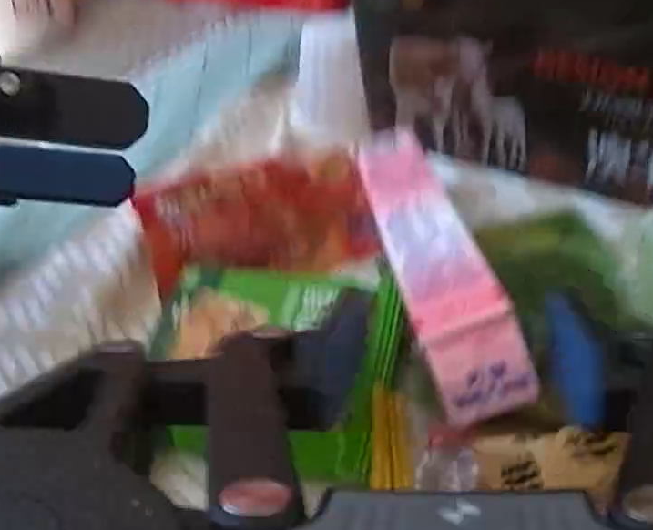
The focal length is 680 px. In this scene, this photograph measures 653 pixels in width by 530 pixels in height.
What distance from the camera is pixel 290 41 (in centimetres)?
38.8

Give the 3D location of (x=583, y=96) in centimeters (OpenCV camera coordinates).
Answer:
(8.2, -5.3, 20.2)

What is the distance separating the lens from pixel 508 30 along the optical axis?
0.674 feet

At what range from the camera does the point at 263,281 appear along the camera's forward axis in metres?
0.202

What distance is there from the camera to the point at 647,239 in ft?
0.648

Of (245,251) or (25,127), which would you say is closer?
(25,127)

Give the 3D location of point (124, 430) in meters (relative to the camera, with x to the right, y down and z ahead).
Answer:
(-0.024, 0.020, 0.075)

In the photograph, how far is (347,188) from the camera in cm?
25.8

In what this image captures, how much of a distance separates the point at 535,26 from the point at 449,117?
0.054m

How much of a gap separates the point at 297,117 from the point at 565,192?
5.17 inches

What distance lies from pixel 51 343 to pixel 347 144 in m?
0.147

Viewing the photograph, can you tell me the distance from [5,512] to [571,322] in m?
0.087

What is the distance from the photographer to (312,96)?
0.292 meters

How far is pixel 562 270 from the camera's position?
7.65 inches

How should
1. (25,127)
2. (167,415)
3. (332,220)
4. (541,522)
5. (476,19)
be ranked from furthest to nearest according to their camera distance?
(332,220) > (476,19) > (25,127) > (167,415) > (541,522)

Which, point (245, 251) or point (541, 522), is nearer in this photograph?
point (541, 522)

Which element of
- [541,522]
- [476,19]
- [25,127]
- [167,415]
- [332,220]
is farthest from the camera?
[332,220]

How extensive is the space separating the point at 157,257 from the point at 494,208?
119 mm

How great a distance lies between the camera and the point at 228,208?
24.8 centimetres

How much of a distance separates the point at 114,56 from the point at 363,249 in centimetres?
28.4

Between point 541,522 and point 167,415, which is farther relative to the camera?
point 167,415

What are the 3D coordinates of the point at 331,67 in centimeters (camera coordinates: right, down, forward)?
(0.1, -8.3, 27.9)

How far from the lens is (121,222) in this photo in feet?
0.904
